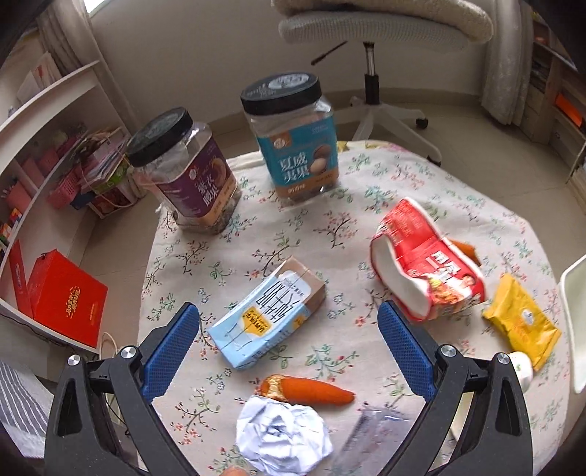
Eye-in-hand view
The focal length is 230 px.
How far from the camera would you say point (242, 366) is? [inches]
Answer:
around 7.4 in
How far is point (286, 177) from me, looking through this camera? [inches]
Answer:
around 10.7 in
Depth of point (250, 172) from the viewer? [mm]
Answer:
around 368 mm
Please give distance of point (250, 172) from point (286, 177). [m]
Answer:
around 0.121 m
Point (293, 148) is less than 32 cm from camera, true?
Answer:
yes
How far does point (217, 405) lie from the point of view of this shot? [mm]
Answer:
around 187 mm
